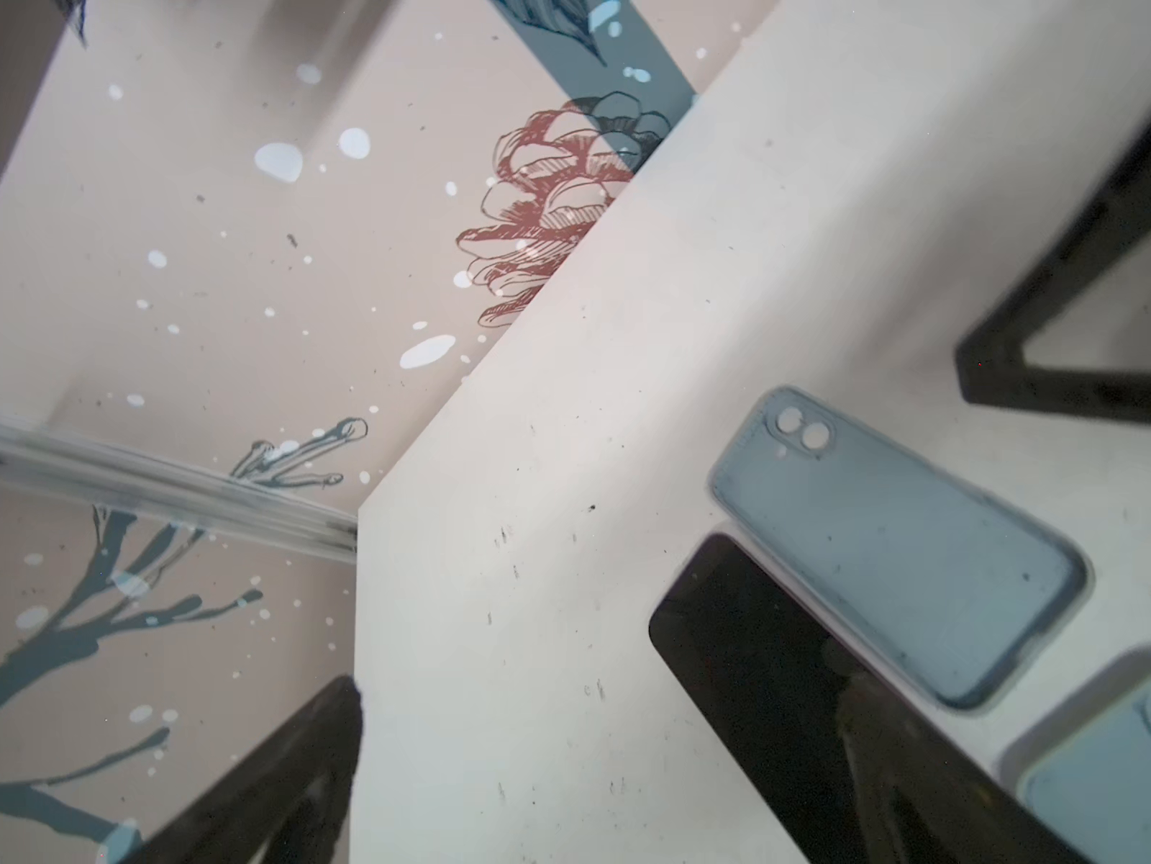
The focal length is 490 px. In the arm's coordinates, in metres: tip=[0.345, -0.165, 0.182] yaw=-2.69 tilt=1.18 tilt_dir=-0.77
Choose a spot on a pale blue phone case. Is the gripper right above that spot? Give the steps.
Pale blue phone case: pixel (949, 580)
Spot straight below the gripper: (849, 735)
Error right in the image ≈ 0.054 m
Error up in the image ≈ 0.049 m
Image right, in the arm's axes = (cos(yaw), sin(yaw)) = (cos(-2.69), sin(-2.69)) = (-0.900, -0.436)
Image up, in the arm's axes = (-sin(yaw), cos(yaw)) = (0.436, -0.900)
Move = error right × image right + error up × image up = 0.054 × (-0.900, -0.436) + 0.049 × (0.436, -0.900) = (-0.027, -0.068) m
Target = tip + move = (0.345, -0.165) + (-0.027, -0.068) = (0.318, -0.233) m
Length of the move = √((-0.027)² + (-0.068)²) = 0.073 m
Lined up (within 0.02 m)? 0.073 ≥ 0.02, so no
